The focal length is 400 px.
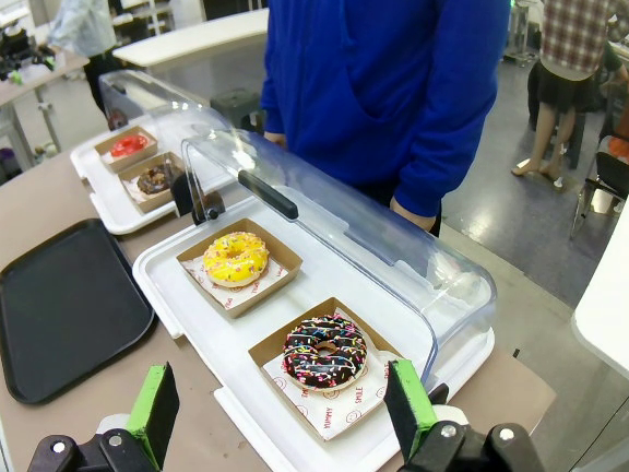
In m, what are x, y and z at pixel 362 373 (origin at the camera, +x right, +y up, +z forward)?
(0.053, -0.152, 0.420)

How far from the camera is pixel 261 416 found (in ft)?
1.323

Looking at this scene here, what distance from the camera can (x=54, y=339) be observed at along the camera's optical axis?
1.591 feet

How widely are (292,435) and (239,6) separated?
14.371 feet

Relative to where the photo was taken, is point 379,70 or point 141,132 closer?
point 379,70

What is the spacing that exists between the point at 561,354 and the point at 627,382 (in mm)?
347

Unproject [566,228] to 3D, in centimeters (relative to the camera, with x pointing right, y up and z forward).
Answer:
(136.7, 4.7, 184.2)

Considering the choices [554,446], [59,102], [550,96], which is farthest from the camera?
[59,102]

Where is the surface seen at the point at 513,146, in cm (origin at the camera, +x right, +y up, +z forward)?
(139.0, 62.6, 246.9)

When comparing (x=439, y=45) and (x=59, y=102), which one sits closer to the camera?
(x=439, y=45)

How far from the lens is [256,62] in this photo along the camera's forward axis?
2.910m

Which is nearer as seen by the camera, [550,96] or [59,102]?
[550,96]

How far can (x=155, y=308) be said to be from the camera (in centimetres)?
49.6

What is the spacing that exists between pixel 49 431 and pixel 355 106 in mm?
600

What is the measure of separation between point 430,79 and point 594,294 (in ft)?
1.381

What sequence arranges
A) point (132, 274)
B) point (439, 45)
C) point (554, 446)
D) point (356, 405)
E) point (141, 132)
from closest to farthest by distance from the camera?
point (356, 405), point (439, 45), point (132, 274), point (141, 132), point (554, 446)

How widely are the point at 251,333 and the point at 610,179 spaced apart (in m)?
1.977

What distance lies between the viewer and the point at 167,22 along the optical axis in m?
3.528

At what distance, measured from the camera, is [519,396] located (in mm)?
405

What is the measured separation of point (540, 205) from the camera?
1989 millimetres

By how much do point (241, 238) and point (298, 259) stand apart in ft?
0.311

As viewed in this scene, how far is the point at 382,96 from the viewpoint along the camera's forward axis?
517mm

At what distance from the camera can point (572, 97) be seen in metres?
1.707
